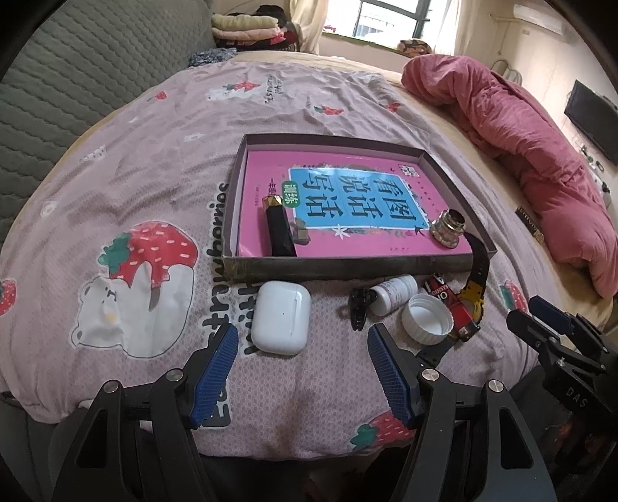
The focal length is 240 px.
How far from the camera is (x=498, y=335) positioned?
7.83 inches

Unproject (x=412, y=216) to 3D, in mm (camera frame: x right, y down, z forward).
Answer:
(136, -62, 277)

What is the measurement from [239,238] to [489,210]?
1.403 ft

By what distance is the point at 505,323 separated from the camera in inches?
8.23

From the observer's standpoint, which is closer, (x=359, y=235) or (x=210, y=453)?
(x=210, y=453)

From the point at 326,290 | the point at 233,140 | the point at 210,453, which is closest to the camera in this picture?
the point at 210,453

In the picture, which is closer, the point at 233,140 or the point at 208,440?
the point at 208,440

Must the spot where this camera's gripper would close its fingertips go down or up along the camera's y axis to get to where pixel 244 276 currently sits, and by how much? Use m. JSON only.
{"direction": "up", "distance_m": 0.025}

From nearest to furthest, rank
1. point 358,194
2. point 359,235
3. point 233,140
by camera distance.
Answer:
point 359,235, point 358,194, point 233,140

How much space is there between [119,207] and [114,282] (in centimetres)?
11.6

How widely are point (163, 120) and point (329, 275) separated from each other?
47.3cm

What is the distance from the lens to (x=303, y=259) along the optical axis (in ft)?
0.612

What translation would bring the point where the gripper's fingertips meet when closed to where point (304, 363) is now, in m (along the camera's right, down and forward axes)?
(-0.001, 0.043, 0.045)

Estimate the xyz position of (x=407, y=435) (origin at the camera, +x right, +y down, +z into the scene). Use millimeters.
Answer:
(96, 161, 166)

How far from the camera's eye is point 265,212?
0.741ft

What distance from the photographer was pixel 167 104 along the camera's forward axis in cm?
42.2

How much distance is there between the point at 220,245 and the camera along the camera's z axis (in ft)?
0.728

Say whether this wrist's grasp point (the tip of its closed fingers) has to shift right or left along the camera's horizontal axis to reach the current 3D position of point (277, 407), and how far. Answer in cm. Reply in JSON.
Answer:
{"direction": "left", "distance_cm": 2.1}

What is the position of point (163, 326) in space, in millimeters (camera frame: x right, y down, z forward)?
(-117, 51, 167)

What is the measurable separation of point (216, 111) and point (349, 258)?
450 mm

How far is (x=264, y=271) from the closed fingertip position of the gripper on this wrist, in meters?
0.077

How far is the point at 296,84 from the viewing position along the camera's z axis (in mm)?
549

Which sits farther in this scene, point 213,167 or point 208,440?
point 213,167

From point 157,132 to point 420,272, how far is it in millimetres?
489

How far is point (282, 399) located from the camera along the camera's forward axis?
15.8cm

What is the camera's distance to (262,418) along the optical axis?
149 millimetres
